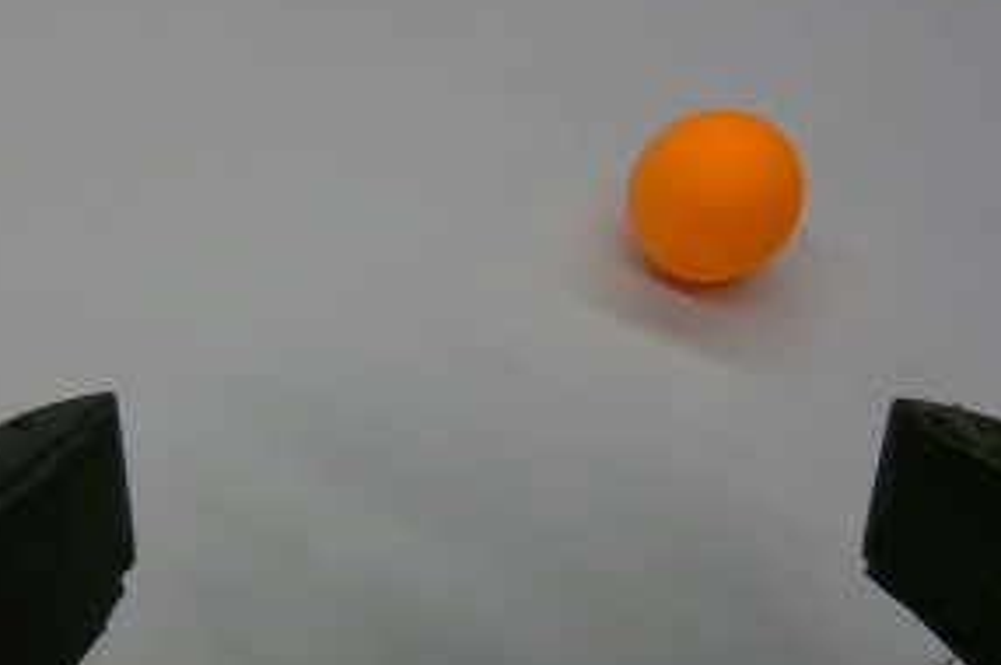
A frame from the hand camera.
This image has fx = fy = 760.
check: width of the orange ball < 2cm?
No.
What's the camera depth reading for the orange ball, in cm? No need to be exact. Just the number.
16
